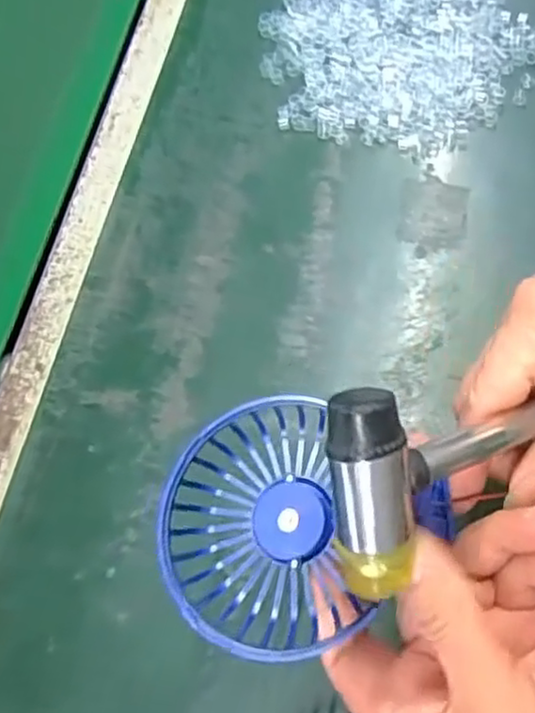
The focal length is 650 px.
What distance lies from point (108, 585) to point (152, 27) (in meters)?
0.367

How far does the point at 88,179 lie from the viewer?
438mm

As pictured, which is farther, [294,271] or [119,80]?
[119,80]

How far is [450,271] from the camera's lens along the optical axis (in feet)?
1.208

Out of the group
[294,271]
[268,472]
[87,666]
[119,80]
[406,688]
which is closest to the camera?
[406,688]

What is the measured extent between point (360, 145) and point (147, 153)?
0.447 ft

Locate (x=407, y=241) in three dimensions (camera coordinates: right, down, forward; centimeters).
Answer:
(8.6, -7.1, 37.9)

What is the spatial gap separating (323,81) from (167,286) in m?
0.169

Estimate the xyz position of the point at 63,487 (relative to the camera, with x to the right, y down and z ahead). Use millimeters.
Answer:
(-101, 64, 376)

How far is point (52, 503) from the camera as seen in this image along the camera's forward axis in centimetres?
37.4

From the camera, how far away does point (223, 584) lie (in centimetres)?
27.1

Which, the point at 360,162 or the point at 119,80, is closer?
the point at 360,162

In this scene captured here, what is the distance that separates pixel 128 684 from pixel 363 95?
351 millimetres

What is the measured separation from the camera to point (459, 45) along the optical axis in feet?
1.318

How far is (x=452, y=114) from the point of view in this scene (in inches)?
15.48

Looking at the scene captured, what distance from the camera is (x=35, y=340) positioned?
41.0cm

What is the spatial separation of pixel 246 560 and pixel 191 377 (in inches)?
5.27

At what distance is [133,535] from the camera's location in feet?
1.184

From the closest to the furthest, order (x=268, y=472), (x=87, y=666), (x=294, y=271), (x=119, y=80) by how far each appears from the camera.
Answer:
(x=268, y=472)
(x=87, y=666)
(x=294, y=271)
(x=119, y=80)

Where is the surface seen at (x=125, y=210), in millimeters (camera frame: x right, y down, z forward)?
(-84, -94, 422)

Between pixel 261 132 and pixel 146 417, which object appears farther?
pixel 261 132

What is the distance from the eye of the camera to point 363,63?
411 millimetres

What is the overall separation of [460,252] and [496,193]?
0.048 meters
